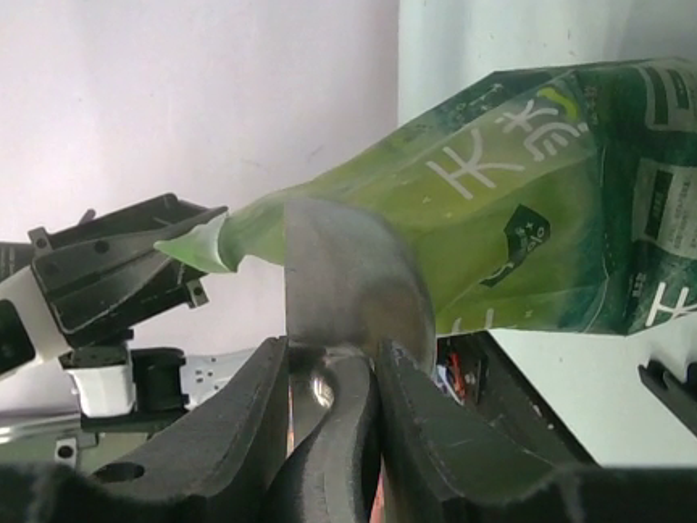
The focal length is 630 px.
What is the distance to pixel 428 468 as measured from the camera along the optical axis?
7.3 centimetres

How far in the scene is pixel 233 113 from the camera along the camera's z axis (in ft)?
2.999

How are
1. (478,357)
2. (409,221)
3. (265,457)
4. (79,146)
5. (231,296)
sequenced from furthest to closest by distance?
(231,296)
(79,146)
(478,357)
(409,221)
(265,457)

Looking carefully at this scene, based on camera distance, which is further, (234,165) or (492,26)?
(234,165)

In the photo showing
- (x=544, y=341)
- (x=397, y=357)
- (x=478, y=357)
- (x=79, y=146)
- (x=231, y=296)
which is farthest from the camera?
(x=231, y=296)

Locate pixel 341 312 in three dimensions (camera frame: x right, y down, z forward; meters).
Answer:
(-0.002, 0.013, 0.157)

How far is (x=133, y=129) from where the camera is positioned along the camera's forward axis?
0.892m

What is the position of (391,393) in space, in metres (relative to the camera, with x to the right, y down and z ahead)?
(0.007, 0.022, 0.108)

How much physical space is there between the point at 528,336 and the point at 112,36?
654 millimetres

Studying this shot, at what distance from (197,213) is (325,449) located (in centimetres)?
35.1

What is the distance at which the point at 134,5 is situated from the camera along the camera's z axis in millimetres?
828

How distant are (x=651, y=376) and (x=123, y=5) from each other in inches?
30.00

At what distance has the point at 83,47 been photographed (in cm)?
83.4

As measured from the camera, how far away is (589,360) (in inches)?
20.27

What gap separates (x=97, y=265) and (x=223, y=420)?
0.326 meters

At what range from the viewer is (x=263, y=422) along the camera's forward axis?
94mm

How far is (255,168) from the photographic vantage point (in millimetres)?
954

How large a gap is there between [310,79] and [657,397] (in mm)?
661

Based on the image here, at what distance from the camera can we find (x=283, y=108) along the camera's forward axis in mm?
928

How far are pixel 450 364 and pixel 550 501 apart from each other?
2.531 feet

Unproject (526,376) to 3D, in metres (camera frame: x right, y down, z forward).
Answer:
(0.177, 0.115, 0.626)

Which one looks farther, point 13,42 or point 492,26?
point 13,42

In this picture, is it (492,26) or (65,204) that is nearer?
(492,26)
